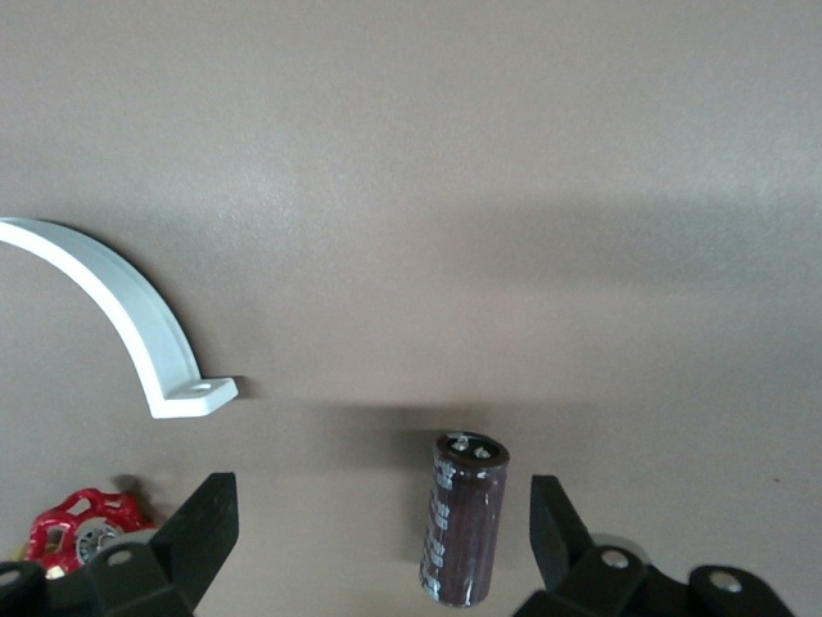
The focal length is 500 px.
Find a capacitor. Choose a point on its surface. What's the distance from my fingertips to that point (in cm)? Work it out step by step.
Where the fingertips would meet: pixel (383, 502), depth ≈ 16.4 cm
Capacitor: pixel (464, 519), depth ≈ 18.5 cm
Forward = object depth − fingertip depth = 18.5 − 16.4 = 2.1 cm
Right of the fingertips ≈ 2.9 cm
Down from the fingertips ≈ 1.5 cm
Total distance = √(forward² + right² + down²) = √(2.1² + 2.9² + 1.5²) = 3.9 cm
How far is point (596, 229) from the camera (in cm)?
19.1
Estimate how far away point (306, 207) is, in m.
0.20
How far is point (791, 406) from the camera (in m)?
0.20
